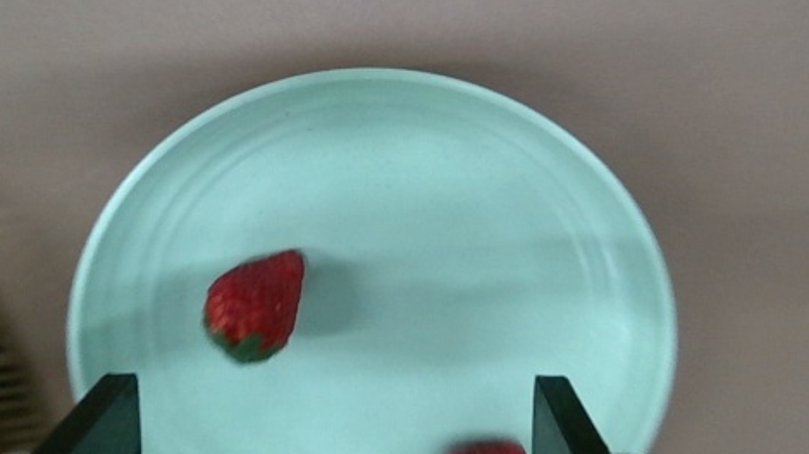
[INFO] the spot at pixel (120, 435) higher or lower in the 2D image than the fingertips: lower
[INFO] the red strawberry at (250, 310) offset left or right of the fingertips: 30 millimeters to the left
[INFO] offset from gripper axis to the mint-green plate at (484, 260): 46 millimeters to the right, 14 millimeters up
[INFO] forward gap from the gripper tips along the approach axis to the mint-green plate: 70 millimeters
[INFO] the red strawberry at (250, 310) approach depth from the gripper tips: 42 millimeters
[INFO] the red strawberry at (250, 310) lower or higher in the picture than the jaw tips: higher
